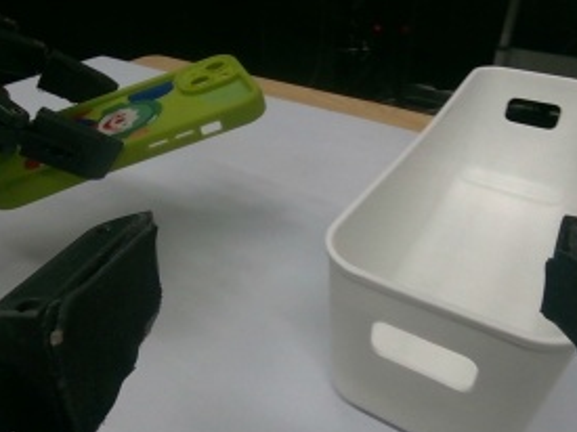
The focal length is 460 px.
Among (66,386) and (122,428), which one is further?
(122,428)

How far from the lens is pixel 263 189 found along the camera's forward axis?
387 millimetres

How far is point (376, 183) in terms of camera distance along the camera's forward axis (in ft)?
0.692

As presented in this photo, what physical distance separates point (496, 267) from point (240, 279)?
0.170 metres

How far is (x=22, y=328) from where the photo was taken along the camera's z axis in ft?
0.199

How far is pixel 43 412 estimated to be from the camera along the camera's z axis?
0.065 metres

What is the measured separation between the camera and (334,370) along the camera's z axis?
0.702 feet

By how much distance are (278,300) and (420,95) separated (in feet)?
6.207

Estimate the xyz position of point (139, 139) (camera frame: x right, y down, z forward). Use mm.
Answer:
(-76, -39, 236)

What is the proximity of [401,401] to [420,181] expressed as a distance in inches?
5.36

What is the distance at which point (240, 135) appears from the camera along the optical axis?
474 millimetres

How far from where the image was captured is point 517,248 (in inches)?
12.28

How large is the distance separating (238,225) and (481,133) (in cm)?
21.6

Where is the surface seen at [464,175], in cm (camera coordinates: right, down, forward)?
(15.2, -3.5, 38.5)

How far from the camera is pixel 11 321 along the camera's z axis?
0.199 ft

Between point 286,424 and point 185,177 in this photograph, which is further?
point 185,177

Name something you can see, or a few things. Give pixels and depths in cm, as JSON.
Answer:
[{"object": "case", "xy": [179, 101], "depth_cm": 26.1}]
